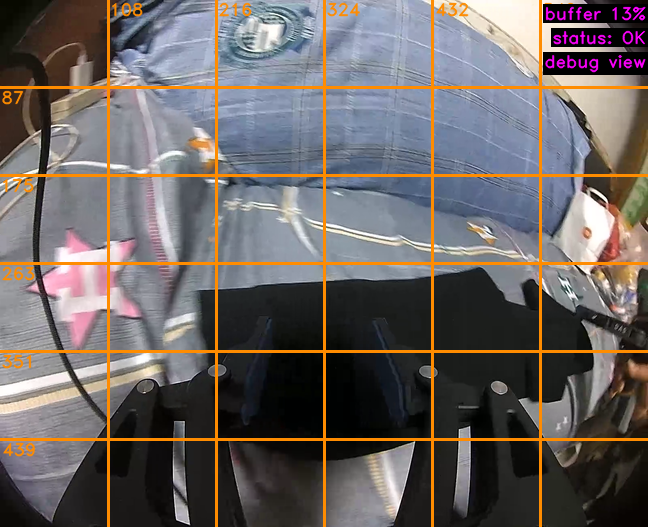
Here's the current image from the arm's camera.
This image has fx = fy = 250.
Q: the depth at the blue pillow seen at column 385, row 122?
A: Approximately 0.371 m.
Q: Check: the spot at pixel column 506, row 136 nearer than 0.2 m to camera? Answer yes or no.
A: No.
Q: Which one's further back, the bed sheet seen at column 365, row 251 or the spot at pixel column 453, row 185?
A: The spot at pixel column 453, row 185.
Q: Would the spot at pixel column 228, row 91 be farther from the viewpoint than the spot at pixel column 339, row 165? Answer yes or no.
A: No.
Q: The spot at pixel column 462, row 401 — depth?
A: Approximately 0.064 m.
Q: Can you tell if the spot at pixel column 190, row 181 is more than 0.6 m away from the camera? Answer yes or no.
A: No.
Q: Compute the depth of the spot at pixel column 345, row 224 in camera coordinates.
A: Approximately 0.337 m.
